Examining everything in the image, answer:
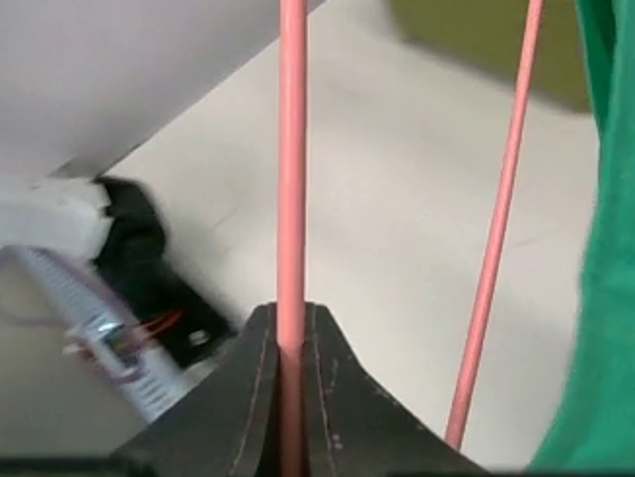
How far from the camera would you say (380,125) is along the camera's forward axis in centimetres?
87.7

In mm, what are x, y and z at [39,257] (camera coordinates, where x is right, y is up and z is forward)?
(-335, -23, 907)

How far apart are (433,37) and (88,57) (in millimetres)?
432

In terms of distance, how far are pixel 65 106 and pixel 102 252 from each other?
13.79 inches

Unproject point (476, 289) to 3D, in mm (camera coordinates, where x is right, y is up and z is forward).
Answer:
(145, -46, 704)

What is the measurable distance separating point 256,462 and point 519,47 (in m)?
0.76

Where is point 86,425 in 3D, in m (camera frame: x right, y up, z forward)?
(-0.225, -0.182, 0.737)

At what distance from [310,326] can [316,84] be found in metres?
0.86

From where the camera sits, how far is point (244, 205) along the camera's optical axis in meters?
0.86

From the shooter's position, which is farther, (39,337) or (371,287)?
(39,337)

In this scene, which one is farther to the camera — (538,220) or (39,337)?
(39,337)

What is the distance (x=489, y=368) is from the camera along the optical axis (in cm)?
64.9

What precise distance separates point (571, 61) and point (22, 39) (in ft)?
2.04

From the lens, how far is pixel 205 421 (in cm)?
8.7

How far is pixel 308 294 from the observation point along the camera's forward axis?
75.4cm

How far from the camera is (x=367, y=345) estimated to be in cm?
69.9

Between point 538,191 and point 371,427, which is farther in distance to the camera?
point 538,191

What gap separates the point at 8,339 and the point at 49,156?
26.5 cm

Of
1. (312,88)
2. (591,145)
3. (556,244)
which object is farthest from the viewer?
(312,88)

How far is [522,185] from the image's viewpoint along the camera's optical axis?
2.499ft

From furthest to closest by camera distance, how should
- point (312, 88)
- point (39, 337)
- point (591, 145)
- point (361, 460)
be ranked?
point (312, 88) → point (39, 337) → point (591, 145) → point (361, 460)

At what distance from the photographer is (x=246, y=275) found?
0.80 metres

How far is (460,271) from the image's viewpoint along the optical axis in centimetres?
71.9
